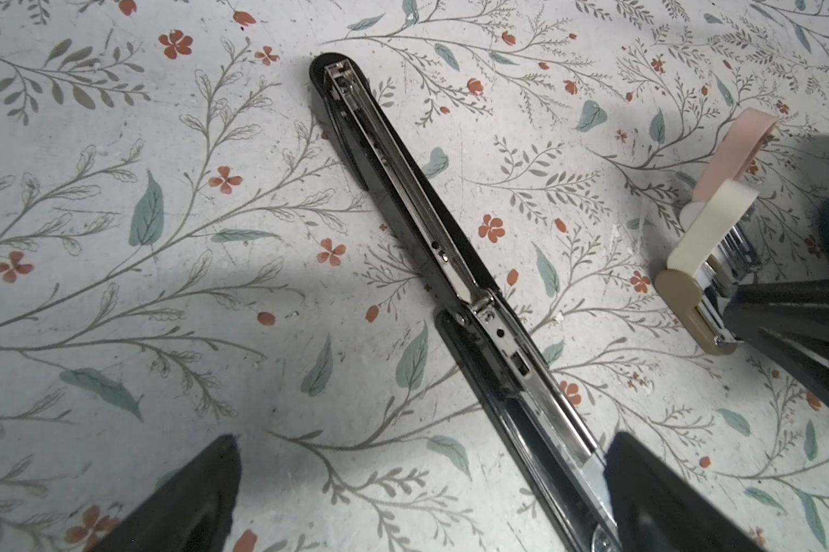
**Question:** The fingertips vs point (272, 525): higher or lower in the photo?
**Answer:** In the photo, the fingertips appear higher than point (272, 525).

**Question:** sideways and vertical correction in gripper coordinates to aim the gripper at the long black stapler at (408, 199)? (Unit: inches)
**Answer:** Move the gripper 0.2 inches left and 0.9 inches up.

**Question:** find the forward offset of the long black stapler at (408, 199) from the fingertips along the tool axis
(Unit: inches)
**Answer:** Close to 4.4 inches.

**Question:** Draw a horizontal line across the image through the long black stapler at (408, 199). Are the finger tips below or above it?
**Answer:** In the image, the finger tips are below the long black stapler at (408, 199).

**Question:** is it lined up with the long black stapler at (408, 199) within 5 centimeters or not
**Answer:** yes

